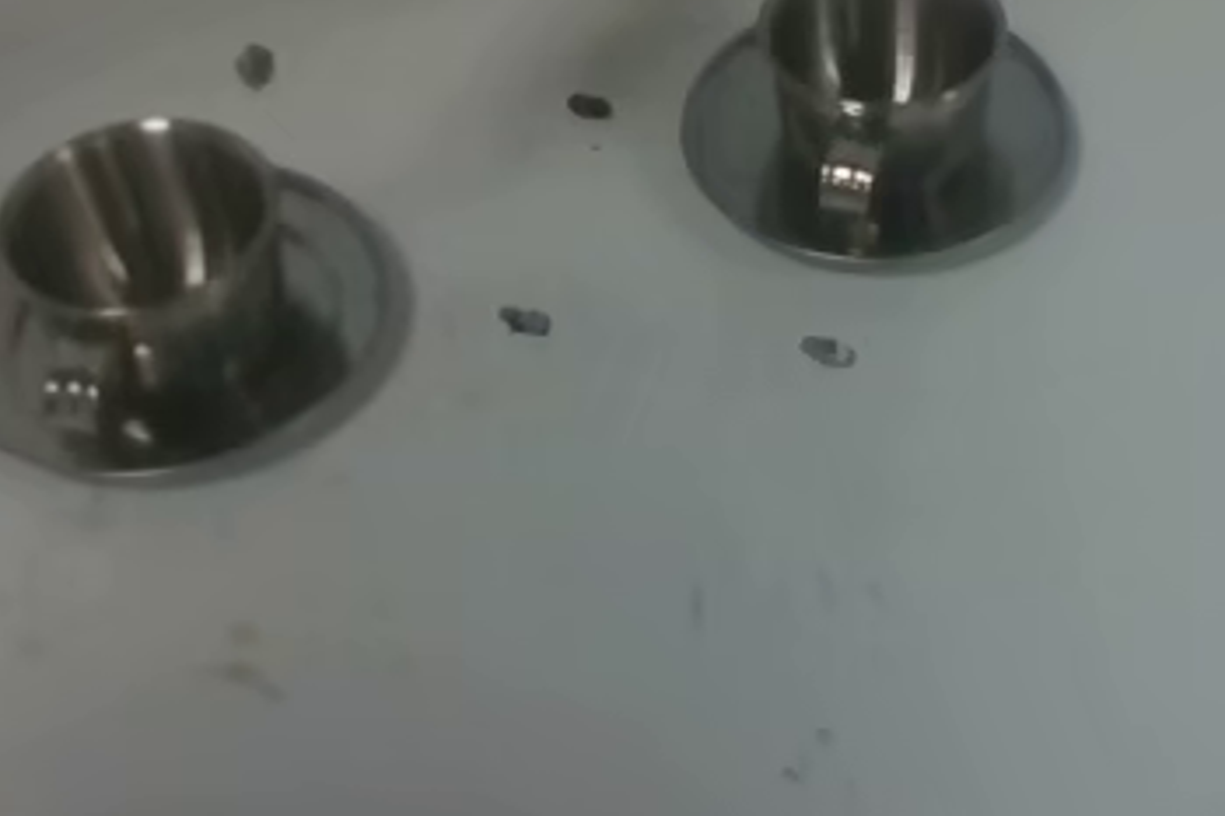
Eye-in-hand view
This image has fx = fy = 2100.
the small steel teacup at pixel [134, 243] broader than 10 centimetres
Reply YES or NO.
=> NO
What's the depth to the small steel teacup at pixel [134, 243]?
=> The camera is 46.7 centimetres from the small steel teacup at pixel [134, 243].
